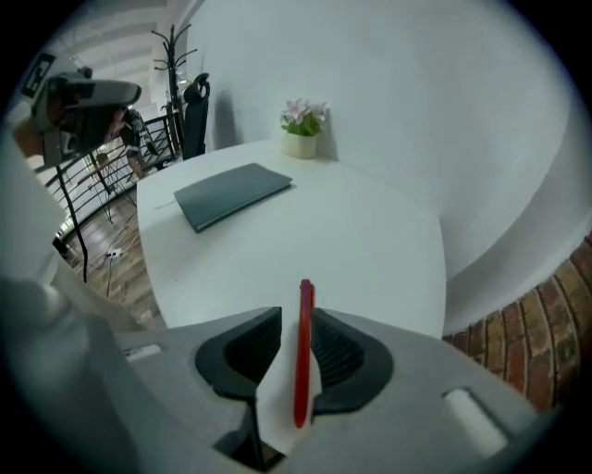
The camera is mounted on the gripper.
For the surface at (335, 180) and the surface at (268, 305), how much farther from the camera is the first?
Approx. 22.9 cm.

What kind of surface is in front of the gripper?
A white tabletop

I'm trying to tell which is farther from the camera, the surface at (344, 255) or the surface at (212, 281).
The surface at (344, 255).

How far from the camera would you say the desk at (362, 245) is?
Approx. 21.8 cm.

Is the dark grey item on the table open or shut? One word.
Shut

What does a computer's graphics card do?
It processes and renders the images shown on the screen.

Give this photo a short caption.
Gripper holding a red item over a white table

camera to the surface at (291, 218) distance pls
Approx. 24.4 cm.

